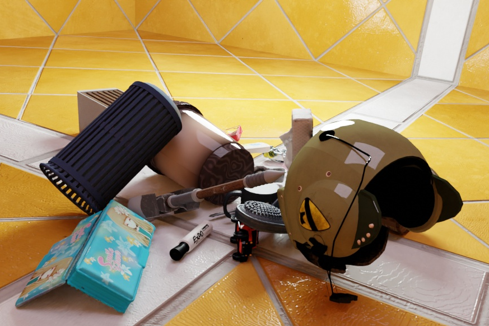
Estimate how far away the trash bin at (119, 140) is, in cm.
96.1
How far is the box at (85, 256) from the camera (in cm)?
79.3
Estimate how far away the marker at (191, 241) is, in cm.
89.2
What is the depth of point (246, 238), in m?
0.871
